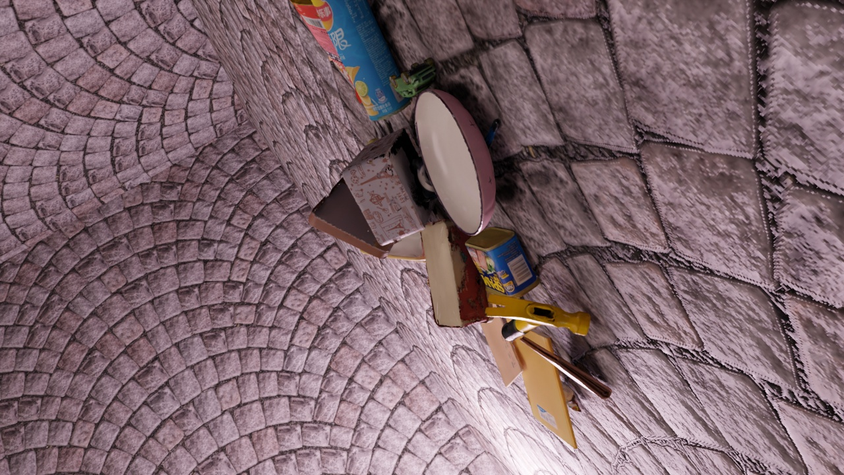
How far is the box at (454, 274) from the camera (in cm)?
94.4
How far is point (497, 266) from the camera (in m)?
0.841
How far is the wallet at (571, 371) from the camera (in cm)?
88.2
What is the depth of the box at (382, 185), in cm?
94.7
